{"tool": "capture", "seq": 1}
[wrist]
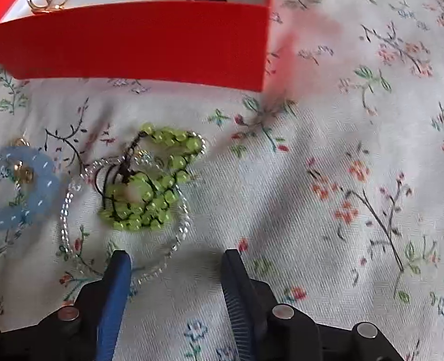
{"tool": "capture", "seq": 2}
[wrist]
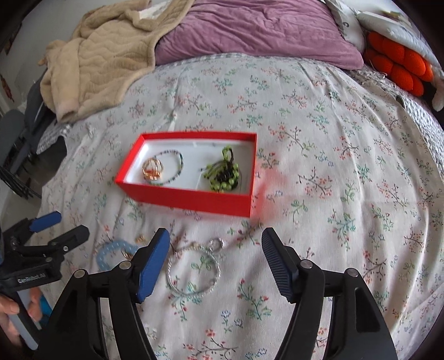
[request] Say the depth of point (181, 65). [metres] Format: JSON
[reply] {"result_m": 0.42}
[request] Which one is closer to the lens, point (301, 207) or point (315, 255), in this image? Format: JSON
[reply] {"result": "point (315, 255)"}
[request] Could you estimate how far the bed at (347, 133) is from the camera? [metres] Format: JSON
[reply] {"result_m": 0.24}
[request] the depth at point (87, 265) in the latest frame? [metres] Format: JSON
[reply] {"result_m": 0.19}
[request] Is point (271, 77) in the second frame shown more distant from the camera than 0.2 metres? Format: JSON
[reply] {"result": true}
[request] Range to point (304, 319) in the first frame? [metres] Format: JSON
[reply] {"result_m": 0.07}
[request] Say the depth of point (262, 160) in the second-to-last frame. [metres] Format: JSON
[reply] {"result_m": 0.13}
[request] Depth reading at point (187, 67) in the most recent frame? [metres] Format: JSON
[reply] {"result_m": 0.40}
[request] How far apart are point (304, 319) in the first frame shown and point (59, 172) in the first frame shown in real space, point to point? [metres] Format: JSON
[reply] {"result_m": 0.13}
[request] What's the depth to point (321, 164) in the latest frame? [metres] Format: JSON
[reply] {"result_m": 0.22}
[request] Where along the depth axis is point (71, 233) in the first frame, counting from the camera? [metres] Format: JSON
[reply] {"result_m": 0.13}
